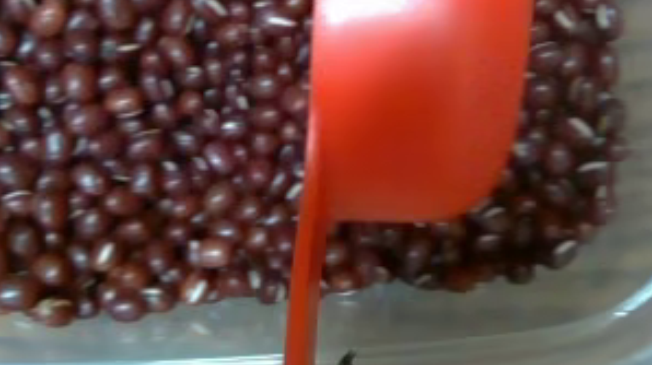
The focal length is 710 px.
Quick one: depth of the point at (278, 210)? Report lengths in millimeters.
about 132 millimeters
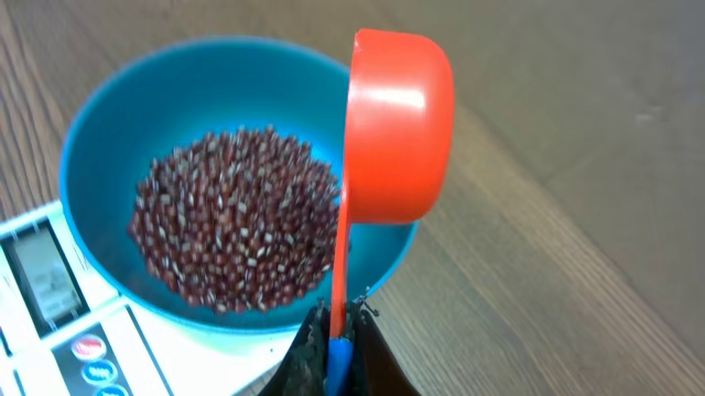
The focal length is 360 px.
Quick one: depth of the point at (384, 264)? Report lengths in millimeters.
about 173 millimeters
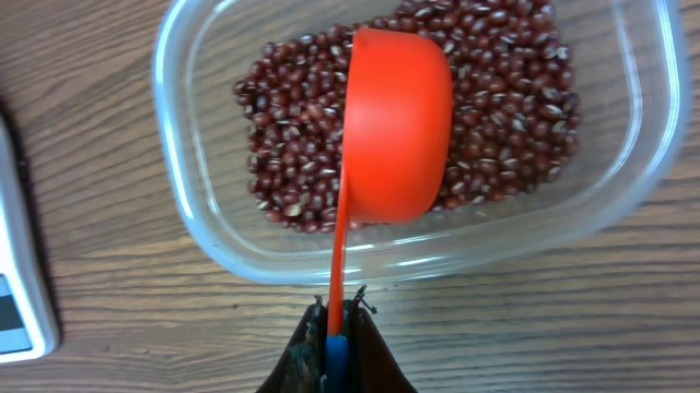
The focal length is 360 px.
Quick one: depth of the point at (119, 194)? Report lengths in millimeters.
about 230 millimeters
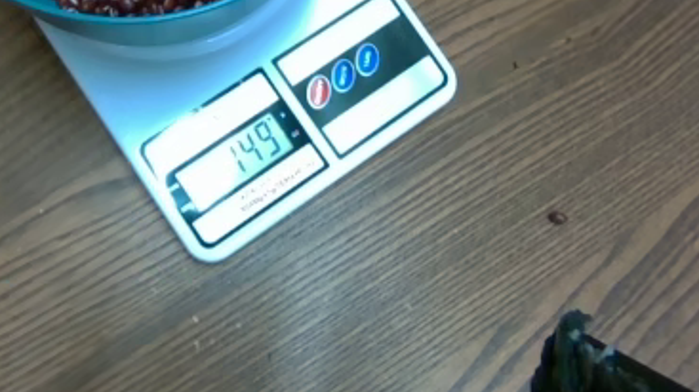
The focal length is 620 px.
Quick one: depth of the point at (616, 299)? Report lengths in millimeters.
about 318 millimeters
